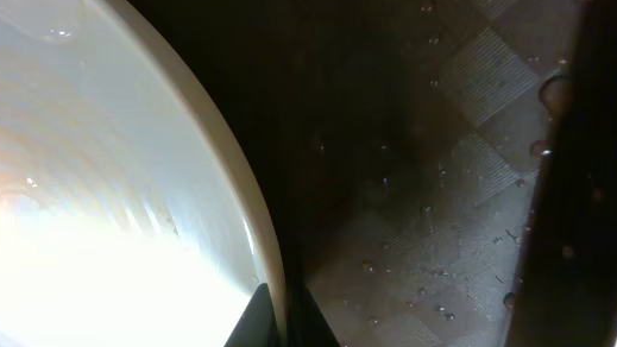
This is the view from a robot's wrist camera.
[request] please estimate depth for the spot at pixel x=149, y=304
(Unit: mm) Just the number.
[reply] 115
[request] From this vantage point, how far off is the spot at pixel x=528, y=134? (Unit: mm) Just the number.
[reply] 71
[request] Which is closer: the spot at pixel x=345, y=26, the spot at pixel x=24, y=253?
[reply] spot at pixel x=345, y=26
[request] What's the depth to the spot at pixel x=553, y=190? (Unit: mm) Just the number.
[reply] 74
